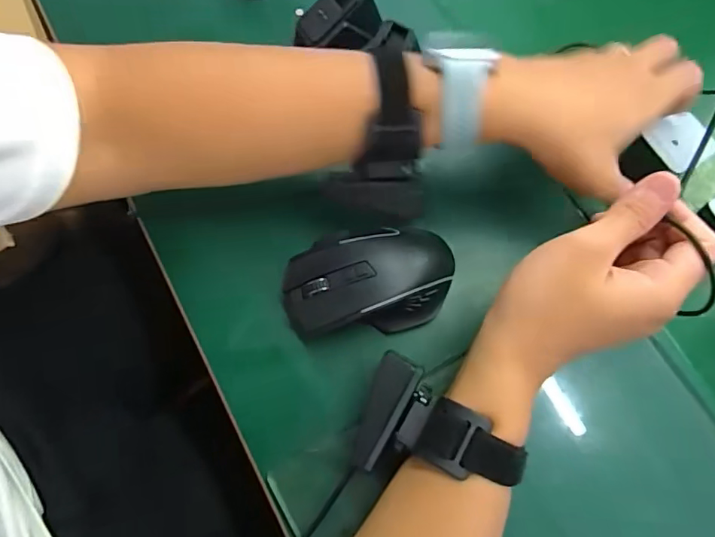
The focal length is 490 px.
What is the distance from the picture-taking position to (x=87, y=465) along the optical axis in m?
0.459

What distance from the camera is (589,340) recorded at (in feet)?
0.867

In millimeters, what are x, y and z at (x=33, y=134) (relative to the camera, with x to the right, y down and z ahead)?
(-149, -62, 231)

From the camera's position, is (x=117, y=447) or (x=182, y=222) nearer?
(x=182, y=222)

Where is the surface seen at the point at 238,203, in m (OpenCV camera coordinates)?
(-0.090, -0.049, 0.377)

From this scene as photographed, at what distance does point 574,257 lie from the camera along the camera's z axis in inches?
10.05

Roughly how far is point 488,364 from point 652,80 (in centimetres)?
21.7

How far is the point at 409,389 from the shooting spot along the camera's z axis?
291 millimetres

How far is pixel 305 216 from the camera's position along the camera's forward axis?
14.59 inches

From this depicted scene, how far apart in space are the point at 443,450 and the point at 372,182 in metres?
0.172

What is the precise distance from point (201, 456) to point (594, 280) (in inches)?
16.07

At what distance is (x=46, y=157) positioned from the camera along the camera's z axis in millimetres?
243

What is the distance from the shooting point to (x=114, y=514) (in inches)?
17.39

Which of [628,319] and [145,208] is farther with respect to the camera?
[145,208]

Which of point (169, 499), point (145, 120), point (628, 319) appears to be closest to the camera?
point (628, 319)

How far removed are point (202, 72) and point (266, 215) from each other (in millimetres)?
114

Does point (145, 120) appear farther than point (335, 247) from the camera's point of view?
No

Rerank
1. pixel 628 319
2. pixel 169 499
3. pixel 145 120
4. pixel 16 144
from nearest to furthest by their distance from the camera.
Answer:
1. pixel 16 144
2. pixel 628 319
3. pixel 145 120
4. pixel 169 499

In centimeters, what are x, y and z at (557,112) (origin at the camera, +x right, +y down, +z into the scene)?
(11.7, -9.1, 28.9)

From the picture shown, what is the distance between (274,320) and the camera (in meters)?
0.360

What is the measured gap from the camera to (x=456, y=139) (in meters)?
0.301

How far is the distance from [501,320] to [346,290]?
104mm

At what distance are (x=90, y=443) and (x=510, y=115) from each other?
46.7 centimetres
